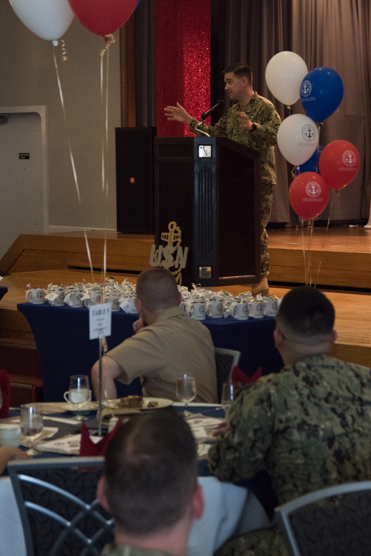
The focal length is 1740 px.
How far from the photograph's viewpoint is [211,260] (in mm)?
10779

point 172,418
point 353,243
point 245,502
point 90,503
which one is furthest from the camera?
point 353,243

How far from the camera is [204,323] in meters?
8.82

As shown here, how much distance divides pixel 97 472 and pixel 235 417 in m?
0.50

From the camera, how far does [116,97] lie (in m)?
18.5

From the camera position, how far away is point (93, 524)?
13.5 ft

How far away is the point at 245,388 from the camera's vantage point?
461 cm

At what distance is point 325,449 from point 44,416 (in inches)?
66.3

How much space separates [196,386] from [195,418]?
90 centimetres

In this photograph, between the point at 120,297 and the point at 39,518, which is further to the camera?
the point at 120,297

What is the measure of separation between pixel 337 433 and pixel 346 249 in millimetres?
9356

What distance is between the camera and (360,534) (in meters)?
3.61

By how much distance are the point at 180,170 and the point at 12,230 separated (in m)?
10.0

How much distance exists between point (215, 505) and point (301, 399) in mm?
412

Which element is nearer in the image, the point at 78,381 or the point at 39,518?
the point at 39,518

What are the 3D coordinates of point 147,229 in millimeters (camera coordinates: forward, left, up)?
(17161, 370, 480)

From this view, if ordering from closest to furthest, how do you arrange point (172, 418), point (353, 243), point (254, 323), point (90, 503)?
point (172, 418)
point (90, 503)
point (254, 323)
point (353, 243)

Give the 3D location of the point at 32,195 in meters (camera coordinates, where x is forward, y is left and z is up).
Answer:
(20.19, 1.78, 0.96)

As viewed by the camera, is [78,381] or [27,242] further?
[27,242]

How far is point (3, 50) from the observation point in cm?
1998

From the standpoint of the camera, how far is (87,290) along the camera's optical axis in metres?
9.80

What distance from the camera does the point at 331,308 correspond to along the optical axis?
470 cm

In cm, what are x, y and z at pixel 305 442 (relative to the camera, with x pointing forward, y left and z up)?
(432, -30, -41)
